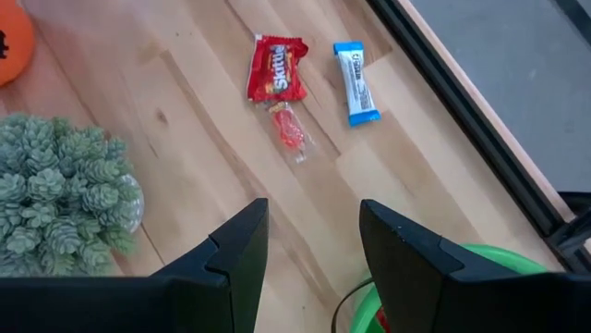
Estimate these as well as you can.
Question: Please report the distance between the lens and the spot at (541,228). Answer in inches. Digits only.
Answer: 12.1

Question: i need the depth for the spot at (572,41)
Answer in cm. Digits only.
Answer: 118.6

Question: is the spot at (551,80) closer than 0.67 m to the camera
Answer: No

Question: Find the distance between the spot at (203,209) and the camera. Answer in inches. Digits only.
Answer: 13.2

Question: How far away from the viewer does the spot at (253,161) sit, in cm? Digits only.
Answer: 33.8

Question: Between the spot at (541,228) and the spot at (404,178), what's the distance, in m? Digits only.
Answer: 0.146

